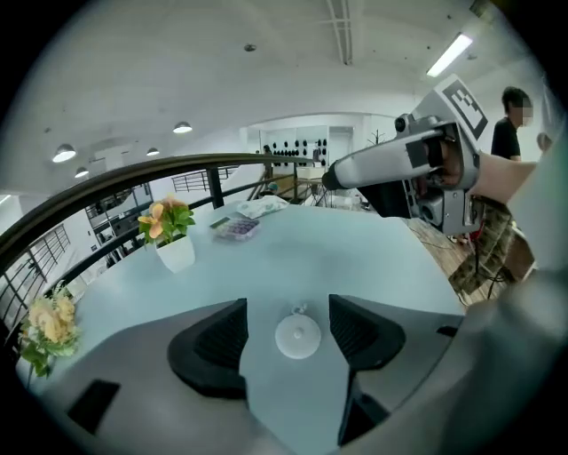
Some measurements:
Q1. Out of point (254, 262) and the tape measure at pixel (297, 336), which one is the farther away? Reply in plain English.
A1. Between point (254, 262) and the tape measure at pixel (297, 336), the one lying at greater depth is point (254, 262).

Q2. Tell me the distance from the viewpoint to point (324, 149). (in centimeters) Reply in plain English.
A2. From the lens, point (324, 149) is about 420 cm away.

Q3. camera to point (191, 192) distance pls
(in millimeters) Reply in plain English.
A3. The depth of point (191, 192) is 4566 mm.

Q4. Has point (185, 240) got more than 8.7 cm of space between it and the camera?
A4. yep

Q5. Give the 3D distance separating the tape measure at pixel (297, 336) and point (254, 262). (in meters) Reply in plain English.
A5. The straight-line distance between the tape measure at pixel (297, 336) and point (254, 262) is 0.16 m.

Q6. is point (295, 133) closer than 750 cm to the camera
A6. yep

